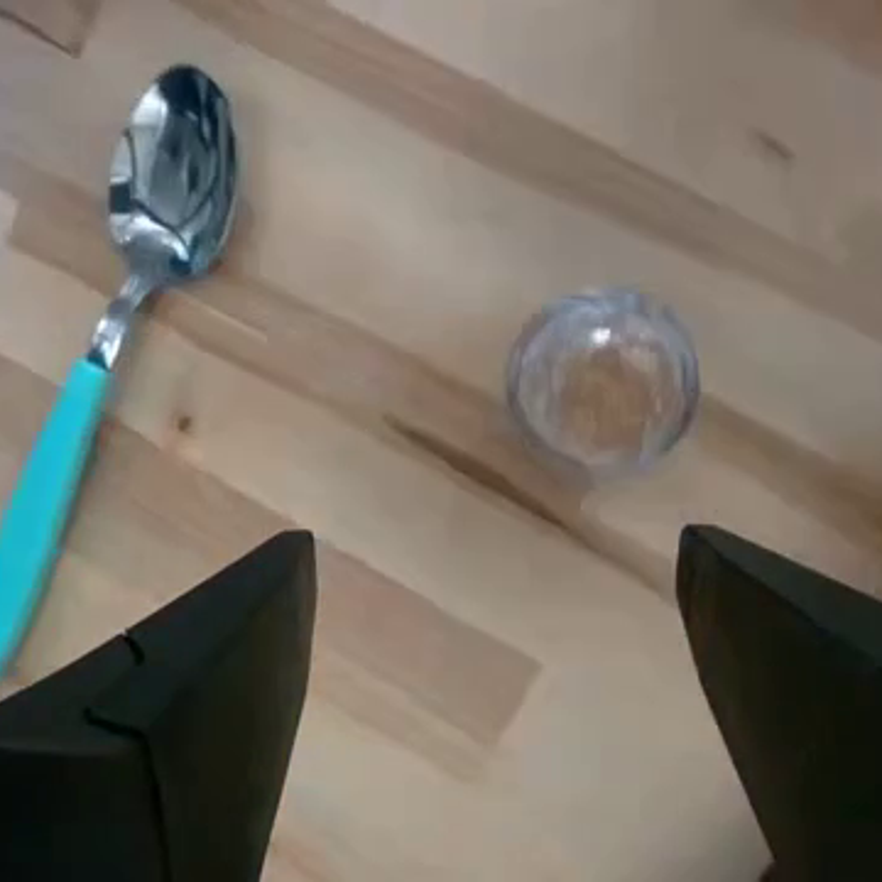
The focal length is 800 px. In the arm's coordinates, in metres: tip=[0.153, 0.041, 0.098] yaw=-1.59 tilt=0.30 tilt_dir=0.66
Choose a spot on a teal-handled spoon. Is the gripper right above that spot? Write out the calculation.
Teal-handled spoon: at (91, 403)
Going straight down, the gripper lands at: (556, 451)
Error right in the picture ≈ -0.129 m
Error up in the picture ≈ 0.013 m
Picture right, in the arm's axes = (cos(yaw), sin(yaw)) = (cos(-1.59), sin(-1.59)) = (-0.019, -1.000)
Picture up, in the arm's axes = (-sin(yaw), cos(yaw)) = (1.000, -0.019)
Move = error right * picture right + error up * picture up = -0.129 * (-0.019, -1.000) + 0.013 * (1.000, -0.019) = (0.015, 0.129) m
Goal = tip + move = (0.153, 0.041) + (0.015, 0.129) = (0.168, 0.170) m
Length of the move = sqrt(0.015^2 + 0.129^2) = 0.130 m
Lined up (within 0.02 m)? 0.130 >= 0.02, so no
